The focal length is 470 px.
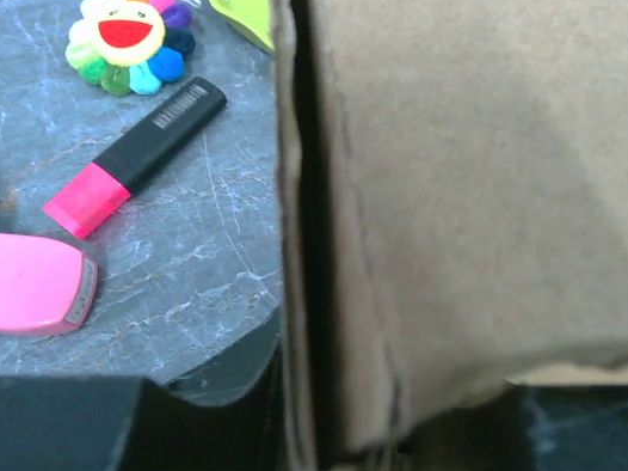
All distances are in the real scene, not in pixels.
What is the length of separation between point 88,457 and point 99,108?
271mm

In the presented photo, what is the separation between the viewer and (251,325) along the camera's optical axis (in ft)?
0.713

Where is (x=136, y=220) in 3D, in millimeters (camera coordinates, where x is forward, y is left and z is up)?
(241, 88, 7)

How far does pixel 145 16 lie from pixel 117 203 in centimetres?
11.2

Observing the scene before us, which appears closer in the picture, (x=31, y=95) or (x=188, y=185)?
(x=188, y=185)

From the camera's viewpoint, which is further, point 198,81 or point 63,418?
point 198,81

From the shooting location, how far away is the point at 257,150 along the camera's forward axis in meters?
0.253

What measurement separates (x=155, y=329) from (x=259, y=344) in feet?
0.451

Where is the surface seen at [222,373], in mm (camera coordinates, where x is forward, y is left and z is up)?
(82, 16, -24)

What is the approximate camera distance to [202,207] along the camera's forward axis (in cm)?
24.1

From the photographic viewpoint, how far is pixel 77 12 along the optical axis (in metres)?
0.297

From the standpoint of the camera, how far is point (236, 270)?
0.228 metres

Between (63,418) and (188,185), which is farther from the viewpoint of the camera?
(188,185)

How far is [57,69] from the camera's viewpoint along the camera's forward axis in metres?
0.280

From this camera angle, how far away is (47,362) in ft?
0.709

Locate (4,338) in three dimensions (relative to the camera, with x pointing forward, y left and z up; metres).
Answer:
(0.221, 0.141, -0.047)

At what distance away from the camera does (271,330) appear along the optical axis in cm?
10.8

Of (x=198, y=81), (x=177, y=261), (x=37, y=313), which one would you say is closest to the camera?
(x=37, y=313)

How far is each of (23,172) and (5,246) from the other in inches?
2.27

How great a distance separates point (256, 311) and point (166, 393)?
0.179 meters

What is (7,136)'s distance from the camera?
0.264 metres

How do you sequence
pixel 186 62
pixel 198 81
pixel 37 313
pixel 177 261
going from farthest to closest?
pixel 186 62 > pixel 198 81 > pixel 177 261 > pixel 37 313

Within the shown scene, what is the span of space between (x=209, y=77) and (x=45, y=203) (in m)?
0.110
